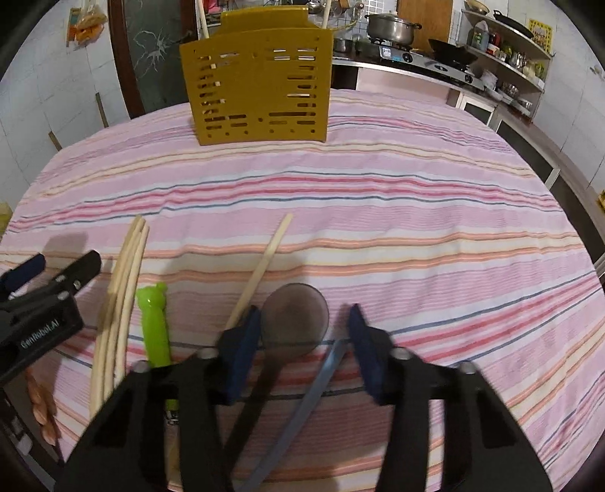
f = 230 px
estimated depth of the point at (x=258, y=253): 15cm
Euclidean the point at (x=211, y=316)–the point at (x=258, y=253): 5cm
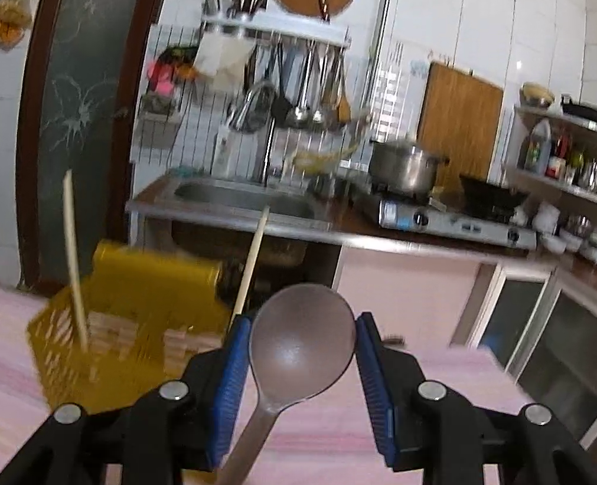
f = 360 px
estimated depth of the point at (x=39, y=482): 5cm
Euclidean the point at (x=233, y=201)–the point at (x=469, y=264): 84cm
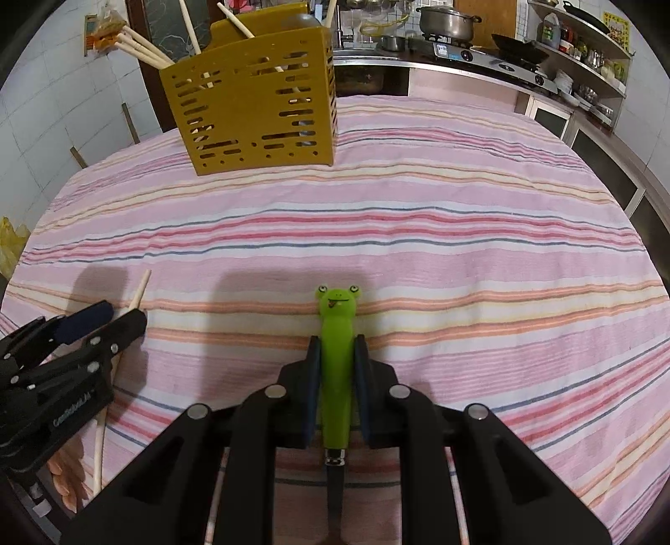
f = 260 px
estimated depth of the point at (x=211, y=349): 13cm
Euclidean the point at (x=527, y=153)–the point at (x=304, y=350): 34cm
